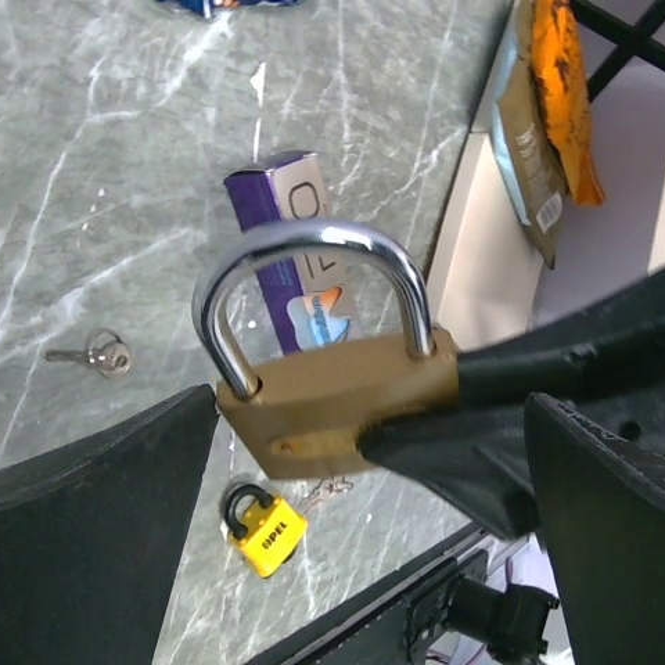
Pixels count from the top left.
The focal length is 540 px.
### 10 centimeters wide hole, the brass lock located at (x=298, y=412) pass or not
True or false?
true

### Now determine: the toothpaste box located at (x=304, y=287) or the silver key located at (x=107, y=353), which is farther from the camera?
the toothpaste box

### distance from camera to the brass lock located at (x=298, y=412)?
14.6 centimeters

